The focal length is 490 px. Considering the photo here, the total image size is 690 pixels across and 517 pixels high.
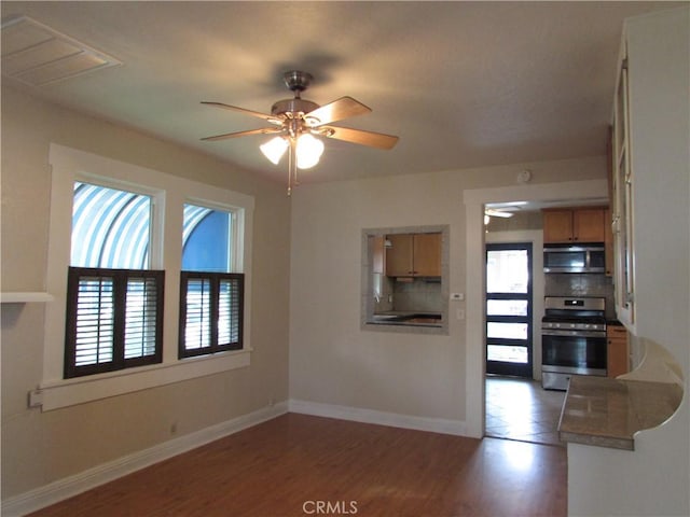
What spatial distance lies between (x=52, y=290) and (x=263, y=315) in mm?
2186

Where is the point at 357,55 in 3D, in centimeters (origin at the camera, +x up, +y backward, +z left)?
(97, -236, -6)

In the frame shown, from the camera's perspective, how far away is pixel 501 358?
7.61m

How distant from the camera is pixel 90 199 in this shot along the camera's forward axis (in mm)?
3393

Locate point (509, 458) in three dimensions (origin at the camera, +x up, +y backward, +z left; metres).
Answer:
(-1.60, -3.94, -1.32)

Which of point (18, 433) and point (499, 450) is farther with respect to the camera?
point (499, 450)

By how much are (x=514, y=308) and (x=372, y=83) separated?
18.9 ft

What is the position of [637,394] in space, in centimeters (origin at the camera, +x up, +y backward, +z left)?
(-66, -237, -141)

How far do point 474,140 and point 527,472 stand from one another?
2.50m

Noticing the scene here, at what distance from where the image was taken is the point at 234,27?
2.12m

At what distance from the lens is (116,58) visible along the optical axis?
2436 millimetres

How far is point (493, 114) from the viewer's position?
10.3 ft

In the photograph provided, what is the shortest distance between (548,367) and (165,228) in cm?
525

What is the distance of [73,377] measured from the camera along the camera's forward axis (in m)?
3.15

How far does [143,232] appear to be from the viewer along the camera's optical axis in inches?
149

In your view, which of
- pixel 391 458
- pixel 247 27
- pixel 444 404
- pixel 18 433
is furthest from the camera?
pixel 444 404

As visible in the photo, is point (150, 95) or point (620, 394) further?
point (150, 95)

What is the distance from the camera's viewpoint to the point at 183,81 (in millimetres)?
2691

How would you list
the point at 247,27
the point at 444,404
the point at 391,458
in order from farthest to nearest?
1. the point at 444,404
2. the point at 391,458
3. the point at 247,27

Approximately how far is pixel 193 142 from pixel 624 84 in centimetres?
295

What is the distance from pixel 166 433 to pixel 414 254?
164 inches

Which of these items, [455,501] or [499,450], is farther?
[499,450]

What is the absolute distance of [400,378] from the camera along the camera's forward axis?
4801 mm
